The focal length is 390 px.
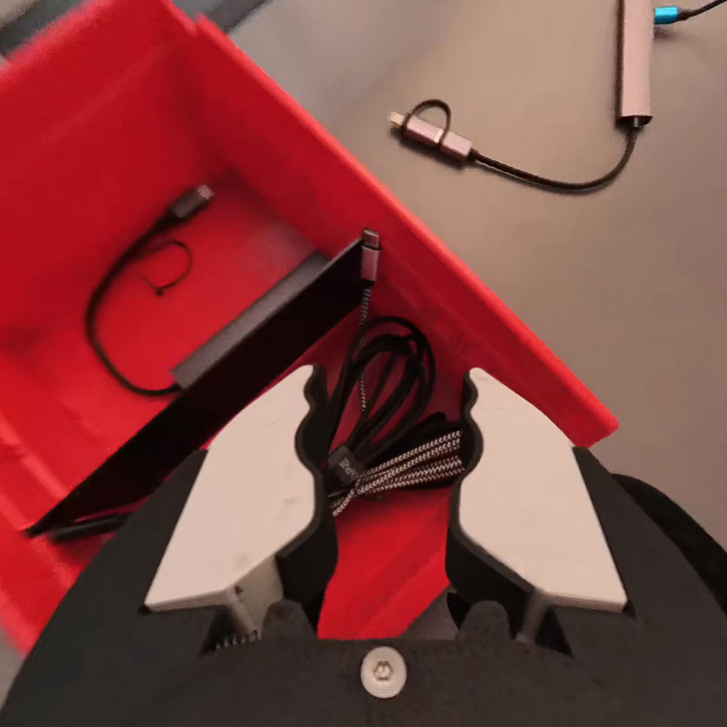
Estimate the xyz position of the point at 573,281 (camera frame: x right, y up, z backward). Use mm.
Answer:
(143, 53, -260)

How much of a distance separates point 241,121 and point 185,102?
4.5 centimetres

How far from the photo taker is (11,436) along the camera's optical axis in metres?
0.210

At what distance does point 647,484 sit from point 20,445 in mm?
347

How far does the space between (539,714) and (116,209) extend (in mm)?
301

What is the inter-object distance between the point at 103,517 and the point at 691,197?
0.398m

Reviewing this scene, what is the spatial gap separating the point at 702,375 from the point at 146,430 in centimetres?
32.5

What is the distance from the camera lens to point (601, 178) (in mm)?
269

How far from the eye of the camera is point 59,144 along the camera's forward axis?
0.217m

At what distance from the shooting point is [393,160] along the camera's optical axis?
0.287 m

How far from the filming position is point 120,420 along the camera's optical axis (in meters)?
0.259

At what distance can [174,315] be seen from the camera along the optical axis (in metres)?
0.271

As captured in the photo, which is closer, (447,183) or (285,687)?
(285,687)

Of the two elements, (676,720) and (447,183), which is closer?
(676,720)

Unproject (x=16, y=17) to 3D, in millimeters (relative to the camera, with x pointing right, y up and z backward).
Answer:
(-243, 242, -329)

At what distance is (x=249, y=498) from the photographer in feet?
0.259

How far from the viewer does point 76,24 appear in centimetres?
19.2

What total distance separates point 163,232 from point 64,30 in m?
0.108

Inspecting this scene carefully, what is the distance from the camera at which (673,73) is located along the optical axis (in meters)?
0.284

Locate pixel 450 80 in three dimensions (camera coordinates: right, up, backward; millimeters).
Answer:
(65, 198, -296)
